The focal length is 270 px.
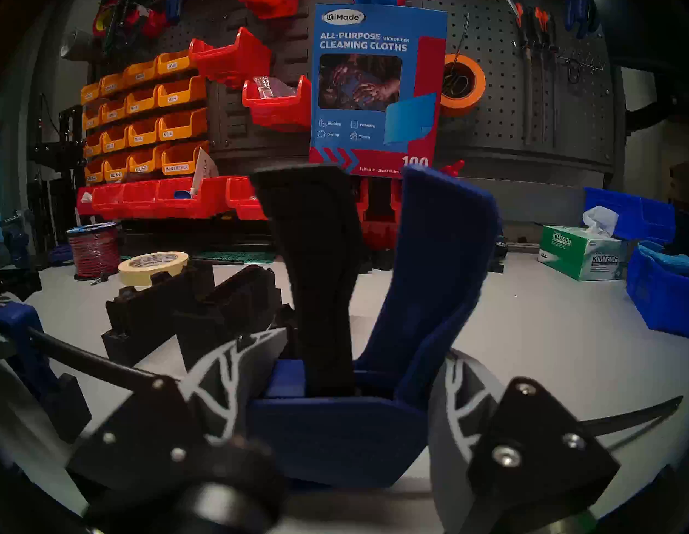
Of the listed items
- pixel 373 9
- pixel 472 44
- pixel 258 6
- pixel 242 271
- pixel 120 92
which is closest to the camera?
pixel 242 271

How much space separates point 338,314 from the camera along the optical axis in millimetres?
87

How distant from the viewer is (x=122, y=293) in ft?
0.71

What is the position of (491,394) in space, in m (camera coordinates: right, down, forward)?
(0.045, 0.039, 0.077)

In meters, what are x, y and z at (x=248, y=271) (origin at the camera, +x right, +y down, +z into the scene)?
(-0.101, 0.005, 0.275)

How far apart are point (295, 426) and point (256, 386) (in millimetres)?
21

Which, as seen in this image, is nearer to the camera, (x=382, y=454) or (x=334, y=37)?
(x=382, y=454)

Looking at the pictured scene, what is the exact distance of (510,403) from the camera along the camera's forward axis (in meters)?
0.07

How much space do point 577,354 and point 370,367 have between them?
25.2cm

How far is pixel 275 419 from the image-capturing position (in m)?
0.09

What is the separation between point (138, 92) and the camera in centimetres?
52.9

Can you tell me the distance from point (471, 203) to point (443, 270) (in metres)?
0.02

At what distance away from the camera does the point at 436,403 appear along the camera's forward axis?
85mm

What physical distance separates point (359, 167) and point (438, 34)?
0.687ft

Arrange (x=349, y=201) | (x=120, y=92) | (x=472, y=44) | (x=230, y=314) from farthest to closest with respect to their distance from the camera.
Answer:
(x=120, y=92)
(x=472, y=44)
(x=230, y=314)
(x=349, y=201)

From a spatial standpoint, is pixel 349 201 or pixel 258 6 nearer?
pixel 349 201

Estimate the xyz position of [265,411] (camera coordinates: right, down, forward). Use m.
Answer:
(-0.029, 0.053, 0.093)

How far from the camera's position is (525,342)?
0.824ft

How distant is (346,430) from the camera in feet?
0.32

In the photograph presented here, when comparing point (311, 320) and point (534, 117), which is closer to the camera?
point (311, 320)

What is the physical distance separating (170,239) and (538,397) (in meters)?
0.80

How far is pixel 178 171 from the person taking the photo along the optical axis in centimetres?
55.0
